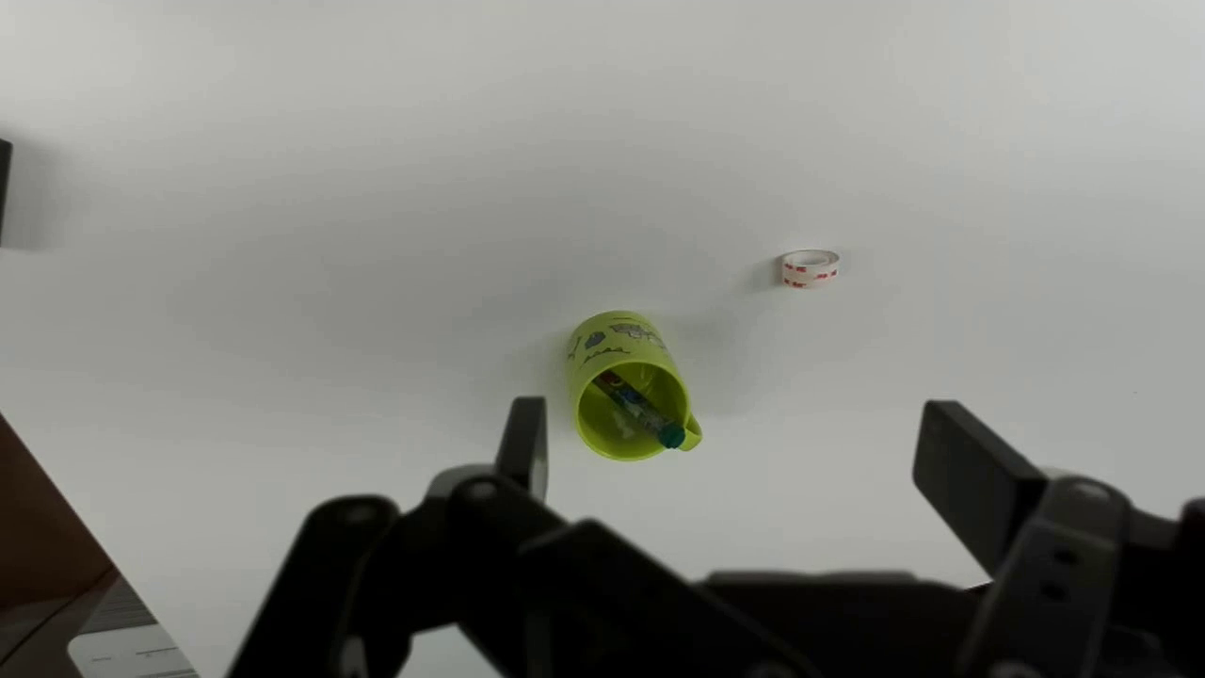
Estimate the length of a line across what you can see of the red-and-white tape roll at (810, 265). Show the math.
Real size ~ 4.2 cm
Opposite edges: (782, 268), (839, 268)
Apparent size = 839 - 782 = 57 px
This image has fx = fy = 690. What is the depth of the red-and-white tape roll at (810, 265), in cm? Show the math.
Depth = focal length * real size / apparent size = 690 * 4.2 / 57 = 50.8 cm
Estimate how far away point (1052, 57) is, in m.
0.524
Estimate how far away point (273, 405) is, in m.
0.565
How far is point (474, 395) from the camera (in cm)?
58.3
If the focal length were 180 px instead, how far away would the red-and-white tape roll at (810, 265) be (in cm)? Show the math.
Depth = focal length * real size / apparent size = 180 * 4.2 / 57 = 13.3 cm
